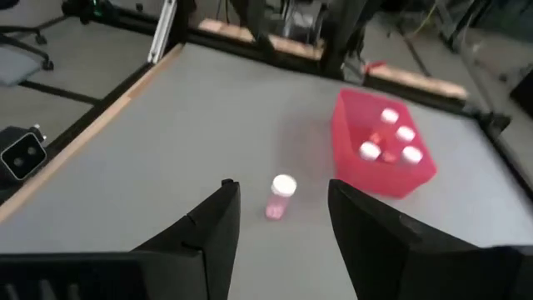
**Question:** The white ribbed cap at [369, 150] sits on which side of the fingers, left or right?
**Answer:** right

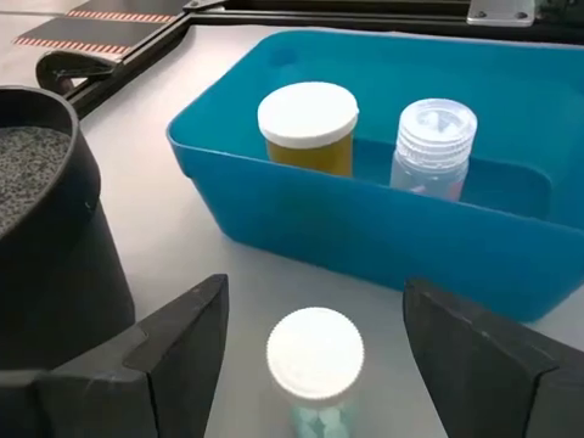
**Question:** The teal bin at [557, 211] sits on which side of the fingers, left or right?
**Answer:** right

